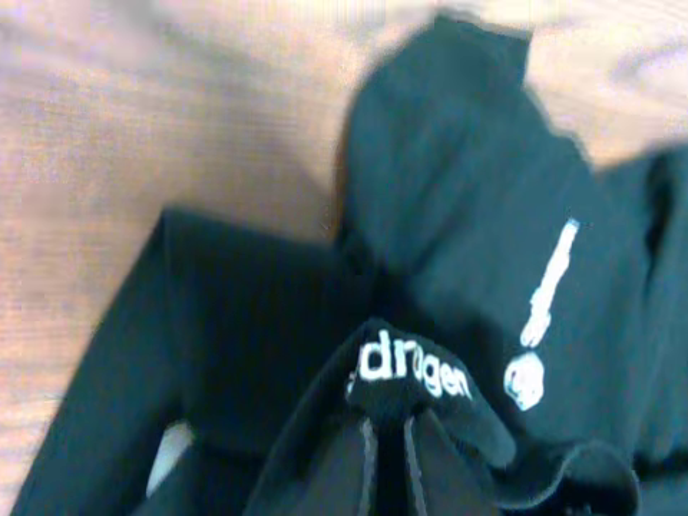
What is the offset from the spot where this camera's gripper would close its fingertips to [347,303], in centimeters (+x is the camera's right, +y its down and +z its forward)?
(-0.7, -1.4, 10.8)

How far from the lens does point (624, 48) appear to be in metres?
0.316

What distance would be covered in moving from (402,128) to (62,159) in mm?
154

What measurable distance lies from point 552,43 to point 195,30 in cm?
22.2

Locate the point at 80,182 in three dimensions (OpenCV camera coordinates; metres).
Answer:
(-0.109, -0.031, 0.205)

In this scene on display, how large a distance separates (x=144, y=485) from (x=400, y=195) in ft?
0.533

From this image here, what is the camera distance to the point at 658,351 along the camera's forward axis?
246mm

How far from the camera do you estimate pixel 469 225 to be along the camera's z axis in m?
0.225

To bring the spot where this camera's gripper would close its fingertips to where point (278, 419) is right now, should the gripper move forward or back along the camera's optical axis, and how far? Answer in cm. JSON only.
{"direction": "forward", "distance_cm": 9.0}

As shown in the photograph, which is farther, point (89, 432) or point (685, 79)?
point (685, 79)

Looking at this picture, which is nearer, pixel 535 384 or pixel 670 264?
pixel 535 384

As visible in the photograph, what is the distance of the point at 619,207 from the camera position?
26.2 cm

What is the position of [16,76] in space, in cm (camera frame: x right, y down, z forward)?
(-13.6, -7.6, 20.8)

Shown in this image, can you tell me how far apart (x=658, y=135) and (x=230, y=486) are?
33.9cm

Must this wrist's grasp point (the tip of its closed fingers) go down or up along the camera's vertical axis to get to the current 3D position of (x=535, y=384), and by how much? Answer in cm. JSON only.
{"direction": "down", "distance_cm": 3.0}

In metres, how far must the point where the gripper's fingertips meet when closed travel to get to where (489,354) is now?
0.140

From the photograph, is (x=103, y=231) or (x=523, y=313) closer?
(x=103, y=231)

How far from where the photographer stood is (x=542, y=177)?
23.9 centimetres

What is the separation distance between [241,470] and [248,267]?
0.261 feet

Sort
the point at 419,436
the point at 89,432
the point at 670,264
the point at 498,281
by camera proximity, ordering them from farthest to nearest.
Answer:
the point at 670,264 → the point at 498,281 → the point at 89,432 → the point at 419,436

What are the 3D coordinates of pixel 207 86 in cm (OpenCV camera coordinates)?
(-6.4, -8.2, 22.9)

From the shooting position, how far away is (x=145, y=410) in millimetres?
186

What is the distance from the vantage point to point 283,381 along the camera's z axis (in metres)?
0.189

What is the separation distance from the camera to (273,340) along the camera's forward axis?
0.193 metres

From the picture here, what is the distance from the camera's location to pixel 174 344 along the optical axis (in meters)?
0.193

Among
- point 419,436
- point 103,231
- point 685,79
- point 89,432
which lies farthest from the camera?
point 685,79

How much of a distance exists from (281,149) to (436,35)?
12.2cm
